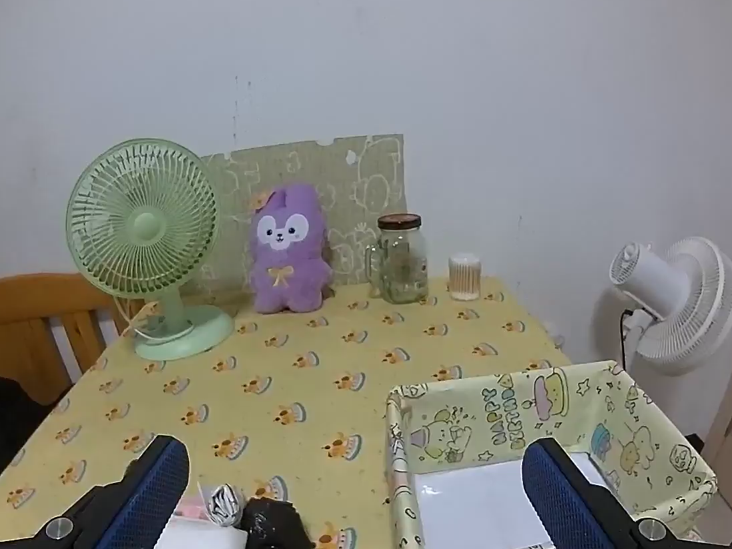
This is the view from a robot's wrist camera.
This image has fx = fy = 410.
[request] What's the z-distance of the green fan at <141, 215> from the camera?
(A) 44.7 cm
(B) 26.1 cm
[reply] (A) 44.7 cm
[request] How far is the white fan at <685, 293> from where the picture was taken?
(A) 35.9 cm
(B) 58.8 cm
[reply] (B) 58.8 cm
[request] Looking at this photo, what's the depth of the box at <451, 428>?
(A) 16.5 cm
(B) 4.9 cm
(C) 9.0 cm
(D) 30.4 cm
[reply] (D) 30.4 cm
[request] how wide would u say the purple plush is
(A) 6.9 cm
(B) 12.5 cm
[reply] (B) 12.5 cm
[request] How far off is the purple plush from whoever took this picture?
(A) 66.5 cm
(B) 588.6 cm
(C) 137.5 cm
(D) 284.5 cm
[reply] (A) 66.5 cm
